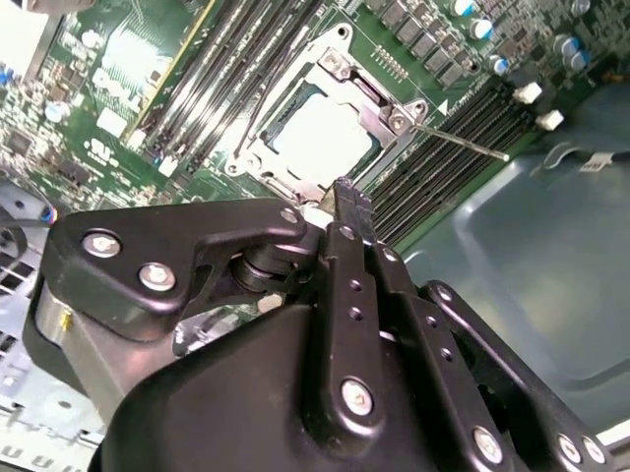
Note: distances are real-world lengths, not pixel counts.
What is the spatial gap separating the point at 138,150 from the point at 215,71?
6.7 centimetres

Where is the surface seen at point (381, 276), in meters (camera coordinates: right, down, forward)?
(0.019, 0.012, 0.111)

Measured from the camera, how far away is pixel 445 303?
0.366 feet

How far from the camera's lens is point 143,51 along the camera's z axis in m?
0.194

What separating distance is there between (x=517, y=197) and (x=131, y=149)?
0.217 m

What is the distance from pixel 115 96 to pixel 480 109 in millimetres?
195

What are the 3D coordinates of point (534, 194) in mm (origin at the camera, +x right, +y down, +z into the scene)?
(115, -21, 202)

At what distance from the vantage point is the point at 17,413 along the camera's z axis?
0.731 feet

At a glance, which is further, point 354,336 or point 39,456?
point 39,456

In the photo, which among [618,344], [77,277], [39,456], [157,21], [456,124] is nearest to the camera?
[77,277]

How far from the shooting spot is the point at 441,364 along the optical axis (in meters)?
0.078

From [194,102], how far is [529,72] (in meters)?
0.169

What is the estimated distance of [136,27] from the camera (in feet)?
0.617

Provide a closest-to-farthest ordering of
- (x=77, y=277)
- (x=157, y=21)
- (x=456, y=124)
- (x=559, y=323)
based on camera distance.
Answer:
(x=77, y=277) < (x=559, y=323) < (x=157, y=21) < (x=456, y=124)

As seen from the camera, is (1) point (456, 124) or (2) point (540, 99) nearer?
(2) point (540, 99)

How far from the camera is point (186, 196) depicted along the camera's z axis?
9.38 inches

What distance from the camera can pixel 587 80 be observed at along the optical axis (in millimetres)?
200

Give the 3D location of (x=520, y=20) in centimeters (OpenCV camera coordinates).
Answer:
(9.9, -10.3, 18.5)

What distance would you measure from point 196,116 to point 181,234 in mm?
143

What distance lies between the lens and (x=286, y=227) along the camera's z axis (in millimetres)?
106

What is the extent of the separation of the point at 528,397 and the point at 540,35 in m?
0.180

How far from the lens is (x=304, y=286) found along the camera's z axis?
0.367 feet

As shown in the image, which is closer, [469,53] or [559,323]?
[559,323]
